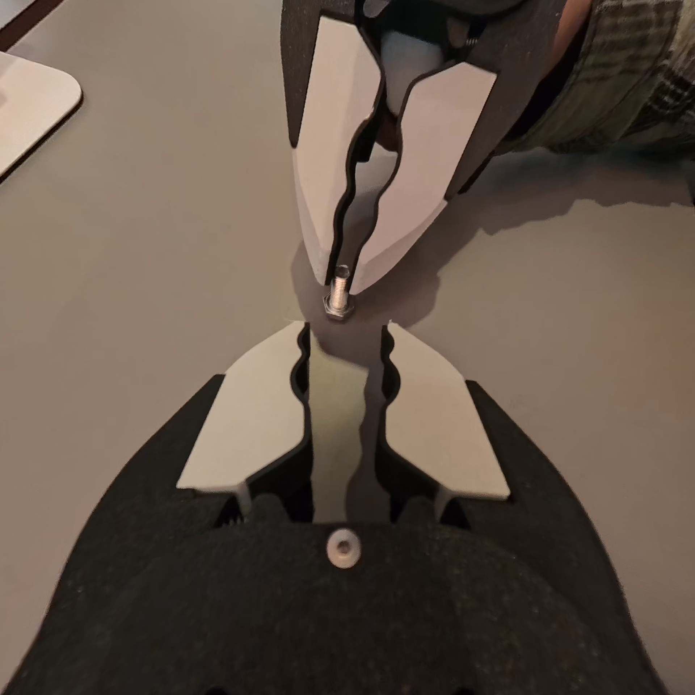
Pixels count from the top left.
The vector from the grey table at (150, 263) to the hex nut at (333, 312) has a length of 11.7 cm.
The vector from the surface at (502, 599) to the plaid sleeve at (620, 75) has a length of 26.3 cm.
The vector from the small silver bolt at (337, 287) to the surface at (388, 219) has a length of 4.1 cm.
The vector from the surface at (144, 307) to the surface at (178, 219) has a length of 6.5 cm.
The vector from the surface at (205, 275) to the surface at (238, 31) has a length of 26.5 cm.
Of the hex nut at (333, 312) and the surface at (502, 599), the more remote from the camera is the hex nut at (333, 312).
From the lens, the plaid sleeve at (620, 75) is about 16.6 cm away.
Measured from the camera, the small silver bolt at (337, 287) is 14.7 cm away.
